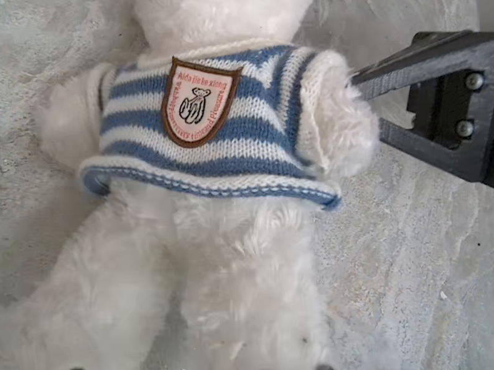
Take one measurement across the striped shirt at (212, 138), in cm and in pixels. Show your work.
True size ~ 6.4 cm
Opposite edges: (209, 197), (217, 54)
Size in the image = sqrt((217 - 209)**2 + (197 - 54)**2) = 143 px
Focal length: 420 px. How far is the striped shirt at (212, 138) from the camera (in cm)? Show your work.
Depth = focal length * true size / size in the image = 420 * 6.4 / 143 = 18.8 cm
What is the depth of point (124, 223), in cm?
19.9
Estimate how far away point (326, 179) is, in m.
0.190
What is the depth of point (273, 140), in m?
0.181
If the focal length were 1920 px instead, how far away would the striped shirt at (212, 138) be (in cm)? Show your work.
Depth = focal length * true size / size in the image = 1920 * 6.4 / 143 = 85.9 cm
